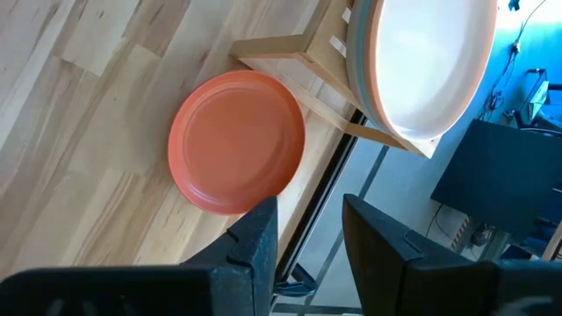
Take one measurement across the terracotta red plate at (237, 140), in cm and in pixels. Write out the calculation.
Real span ~ 19.5 cm
Opposite edges: (173, 176), (298, 106)
Apparent span = sqrt((298 - 173)**2 + (176 - 106)**2) = 143 px
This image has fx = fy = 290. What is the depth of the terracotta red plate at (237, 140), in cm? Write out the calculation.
Distance = focal length * real span / apparent span = 290 * 19.5 / 143 = 39.5 cm
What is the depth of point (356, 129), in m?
0.491
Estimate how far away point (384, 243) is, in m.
0.070
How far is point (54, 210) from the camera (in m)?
0.307
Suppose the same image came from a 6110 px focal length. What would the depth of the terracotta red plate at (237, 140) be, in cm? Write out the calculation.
Distance = focal length * real span / apparent span = 6110 * 19.5 / 143 = 833.2 cm
